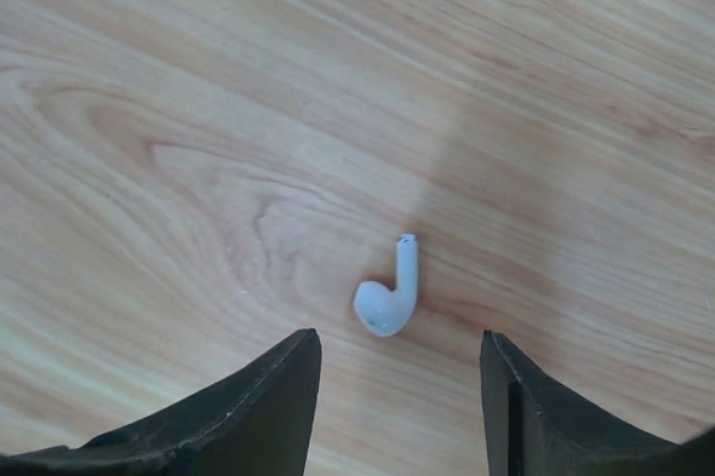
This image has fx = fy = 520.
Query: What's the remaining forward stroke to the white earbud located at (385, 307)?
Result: 1.7 centimeters
